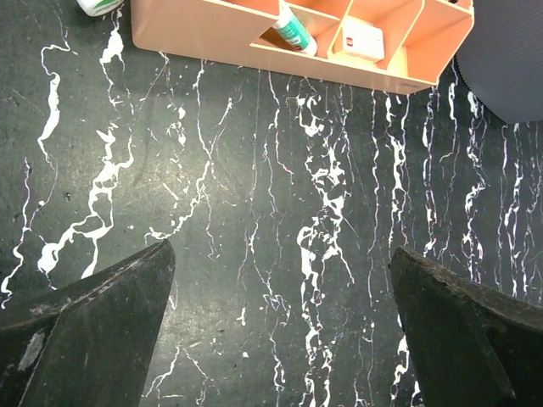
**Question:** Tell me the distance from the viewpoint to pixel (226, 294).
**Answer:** about 32.3 cm

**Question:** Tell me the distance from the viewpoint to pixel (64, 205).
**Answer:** about 26.4 cm

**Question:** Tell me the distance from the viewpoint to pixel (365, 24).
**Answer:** about 36.6 cm

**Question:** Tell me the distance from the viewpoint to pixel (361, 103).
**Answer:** about 41.3 cm

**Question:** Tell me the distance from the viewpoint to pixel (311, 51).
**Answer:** about 33.7 cm

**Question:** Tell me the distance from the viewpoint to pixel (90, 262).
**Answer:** about 27.1 cm

